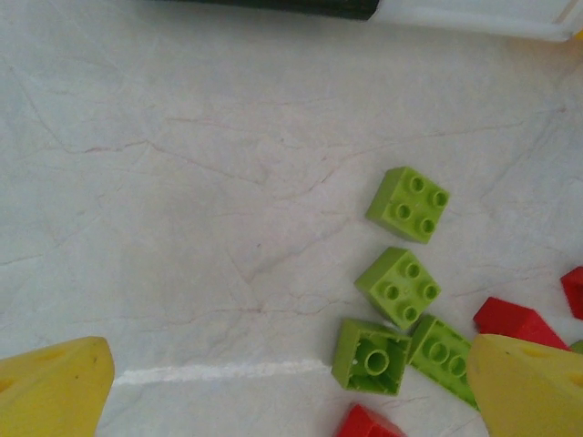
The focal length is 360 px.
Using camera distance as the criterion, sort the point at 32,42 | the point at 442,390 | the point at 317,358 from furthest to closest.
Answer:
the point at 442,390, the point at 317,358, the point at 32,42

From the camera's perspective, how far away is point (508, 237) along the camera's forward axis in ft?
0.747

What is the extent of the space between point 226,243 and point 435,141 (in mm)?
137

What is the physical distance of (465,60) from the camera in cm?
21.6

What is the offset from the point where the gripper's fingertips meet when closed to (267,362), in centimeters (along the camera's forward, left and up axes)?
(9.9, 1.1, -4.2)

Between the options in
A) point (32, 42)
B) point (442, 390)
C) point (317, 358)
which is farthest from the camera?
point (442, 390)

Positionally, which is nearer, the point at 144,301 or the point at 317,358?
the point at 144,301

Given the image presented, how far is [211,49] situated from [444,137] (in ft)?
0.465

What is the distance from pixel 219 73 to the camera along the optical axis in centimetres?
18.1

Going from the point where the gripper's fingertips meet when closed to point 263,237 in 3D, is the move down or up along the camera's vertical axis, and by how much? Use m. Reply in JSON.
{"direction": "up", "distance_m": 0.026}

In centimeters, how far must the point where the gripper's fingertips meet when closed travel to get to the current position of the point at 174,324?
10.5

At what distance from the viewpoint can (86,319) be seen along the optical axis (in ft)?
0.555

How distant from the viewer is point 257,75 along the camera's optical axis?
0.185 metres

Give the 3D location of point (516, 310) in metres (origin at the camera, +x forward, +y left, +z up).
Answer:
(0.204, -0.132, -0.053)

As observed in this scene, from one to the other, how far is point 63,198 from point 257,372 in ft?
0.426

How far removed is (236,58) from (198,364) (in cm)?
15.8

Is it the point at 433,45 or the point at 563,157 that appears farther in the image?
the point at 563,157

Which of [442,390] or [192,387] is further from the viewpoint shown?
[442,390]

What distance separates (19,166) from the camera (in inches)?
6.32

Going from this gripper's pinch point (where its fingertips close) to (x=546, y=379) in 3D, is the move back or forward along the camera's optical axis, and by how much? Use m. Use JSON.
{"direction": "back", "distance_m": 0.026}

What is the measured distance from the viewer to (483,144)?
221 mm

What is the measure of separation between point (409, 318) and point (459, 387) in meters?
0.064

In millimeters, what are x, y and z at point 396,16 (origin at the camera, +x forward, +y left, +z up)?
(168, -52, 96)

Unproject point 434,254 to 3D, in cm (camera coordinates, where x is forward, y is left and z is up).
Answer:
(21.5, -8.9, -2.1)

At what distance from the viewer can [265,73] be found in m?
0.186

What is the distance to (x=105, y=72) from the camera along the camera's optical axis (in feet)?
0.551

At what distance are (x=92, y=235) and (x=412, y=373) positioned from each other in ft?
0.635
